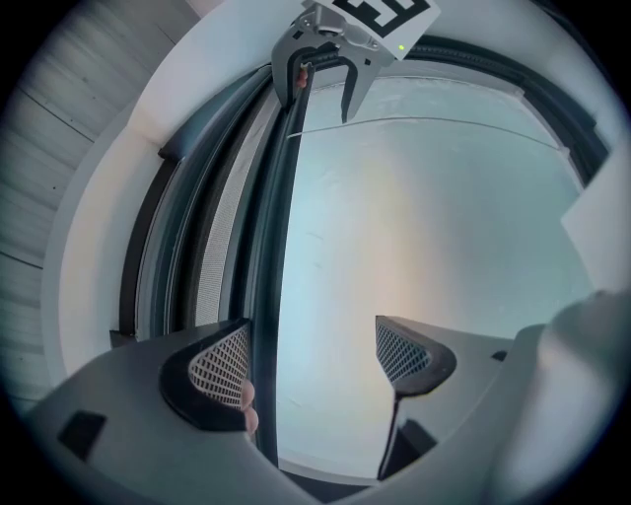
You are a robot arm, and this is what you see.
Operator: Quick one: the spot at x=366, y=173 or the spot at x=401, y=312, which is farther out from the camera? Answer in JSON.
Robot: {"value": "spot at x=366, y=173"}
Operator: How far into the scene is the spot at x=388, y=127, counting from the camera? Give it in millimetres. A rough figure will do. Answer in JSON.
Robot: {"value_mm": 186}
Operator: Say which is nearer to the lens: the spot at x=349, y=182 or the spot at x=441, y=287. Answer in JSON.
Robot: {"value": "spot at x=441, y=287"}
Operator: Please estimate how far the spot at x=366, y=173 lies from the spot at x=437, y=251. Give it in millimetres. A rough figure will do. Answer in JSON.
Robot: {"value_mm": 127}
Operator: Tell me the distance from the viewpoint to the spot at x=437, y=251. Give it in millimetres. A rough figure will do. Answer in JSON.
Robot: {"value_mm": 126}
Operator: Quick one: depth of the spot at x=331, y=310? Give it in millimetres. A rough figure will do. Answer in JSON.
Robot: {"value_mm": 146}
